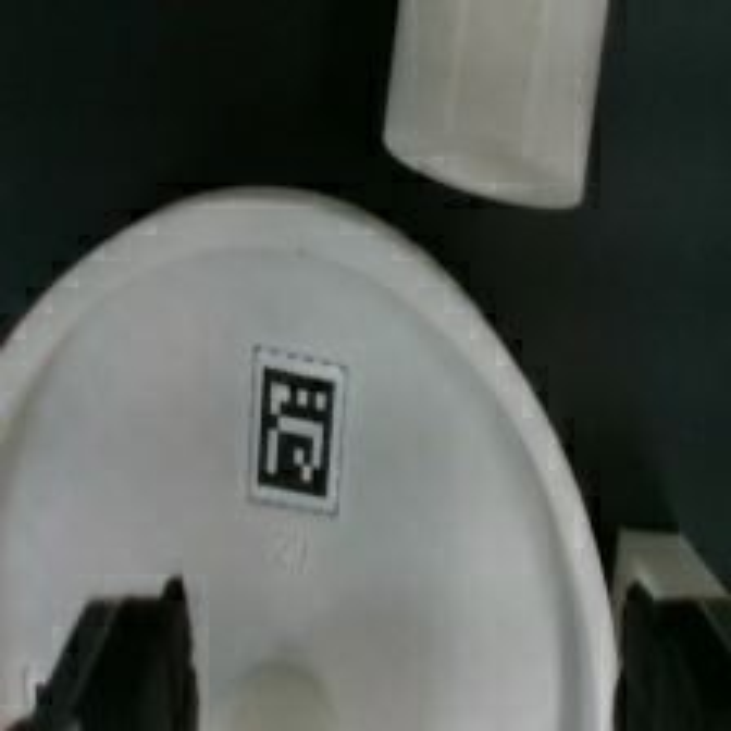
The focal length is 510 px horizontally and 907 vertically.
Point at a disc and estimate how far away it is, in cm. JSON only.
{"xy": [197, 360], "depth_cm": 13.9}
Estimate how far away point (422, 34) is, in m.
0.104
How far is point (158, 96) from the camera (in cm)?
13.3
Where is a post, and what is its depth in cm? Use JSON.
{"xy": [497, 93], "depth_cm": 10.0}
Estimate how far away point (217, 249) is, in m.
0.134
